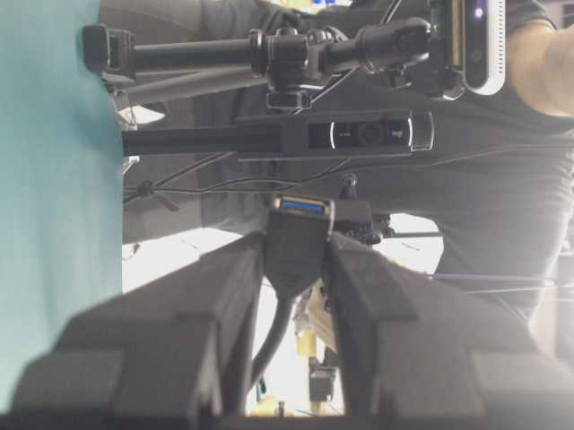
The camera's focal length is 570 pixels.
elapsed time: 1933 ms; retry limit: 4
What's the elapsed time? 1933 ms
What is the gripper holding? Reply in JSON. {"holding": "black cable connector with a metal end and blue inside"}
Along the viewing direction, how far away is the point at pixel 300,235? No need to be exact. I'd say 155 millimetres.
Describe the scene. A dark gripper is in the foreground, with a teal surface along the left side. Behind it are cameras mounted on black bars and clamps, with several loose cables. A person in dark clothing is in the background.
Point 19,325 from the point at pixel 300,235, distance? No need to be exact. About 266 millimetres, straight-line.
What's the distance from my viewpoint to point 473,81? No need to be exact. The depth is 426 millimetres.
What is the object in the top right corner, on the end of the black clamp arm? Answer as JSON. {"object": "camera"}
